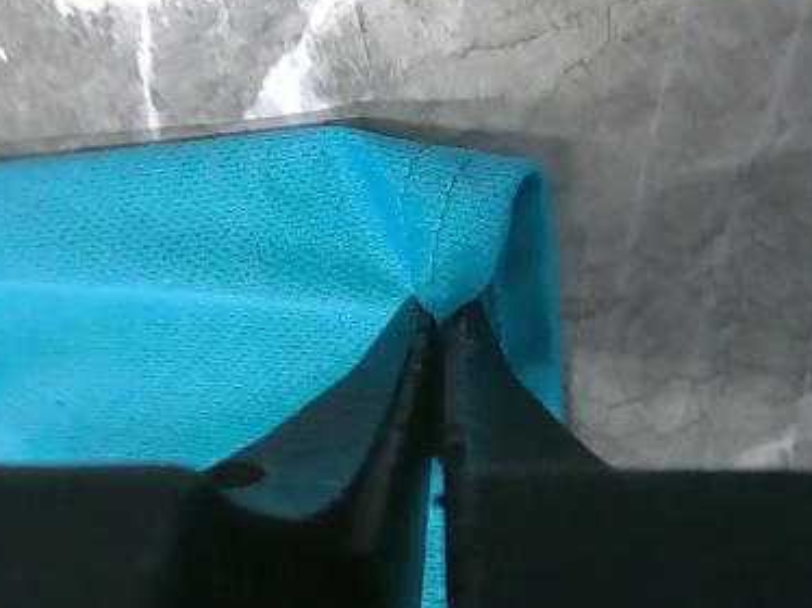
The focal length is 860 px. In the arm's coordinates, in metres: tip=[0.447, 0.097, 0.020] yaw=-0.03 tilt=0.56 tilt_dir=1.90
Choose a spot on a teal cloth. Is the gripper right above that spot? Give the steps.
Teal cloth: pixel (140, 302)
Where the gripper would land: (449, 305)
Error right in the picture ≈ -0.058 m
Error up in the picture ≈ -0.003 m
Picture right, in the arm's axes = (cos(yaw), sin(yaw)) = (cos(-0.03), sin(-0.03)) = (1.000, -0.030)
Picture up, in the arm's axes = (-sin(yaw), cos(yaw)) = (0.030, 1.000)
Move = error right × picture right + error up × picture up = -0.058 × (1.000, -0.030) + (-0.003) × (0.030, 1.000) = (-0.058, -0.001) m
Goal = tip + move = (0.447, 0.097) + (-0.058, -0.001) = (0.389, 0.096) m
Distance to move = √((-0.058)² + (-0.001)²) = 0.058 m
Lined up (within 0.02 m)? 0.058 ≥ 0.02, so no
